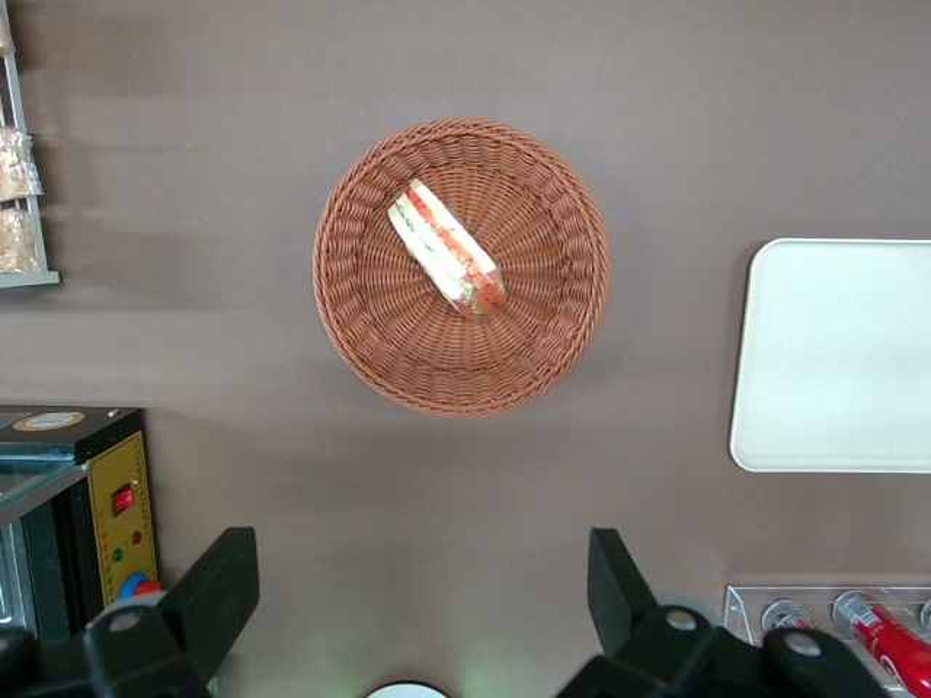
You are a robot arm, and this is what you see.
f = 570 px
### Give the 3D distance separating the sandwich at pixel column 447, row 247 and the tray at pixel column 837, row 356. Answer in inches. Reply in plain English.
The straight-line distance between the sandwich at pixel column 447, row 247 and the tray at pixel column 837, row 356 is 18.1 inches.

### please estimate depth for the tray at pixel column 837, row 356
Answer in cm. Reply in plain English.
The tray at pixel column 837, row 356 appears at a camera distance of 62.9 centimetres.

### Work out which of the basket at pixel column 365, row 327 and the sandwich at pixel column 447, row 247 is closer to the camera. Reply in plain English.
Measured from the camera, the closer of the basket at pixel column 365, row 327 and the sandwich at pixel column 447, row 247 is the sandwich.

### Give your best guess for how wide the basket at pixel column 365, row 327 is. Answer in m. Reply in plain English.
The basket at pixel column 365, row 327 measures 0.291 metres across.

